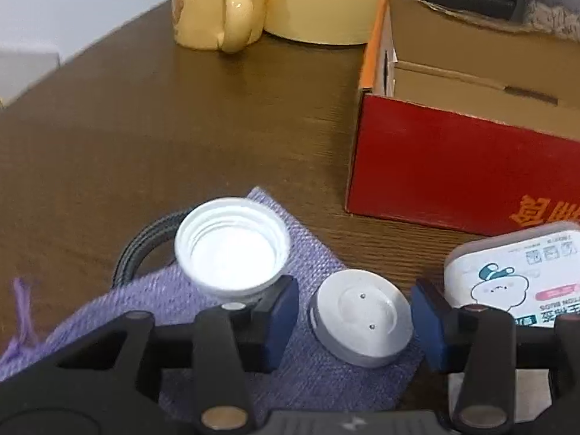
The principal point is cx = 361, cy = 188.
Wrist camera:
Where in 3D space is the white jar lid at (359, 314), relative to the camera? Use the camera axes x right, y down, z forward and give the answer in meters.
(0.001, 0.044, 0.139)
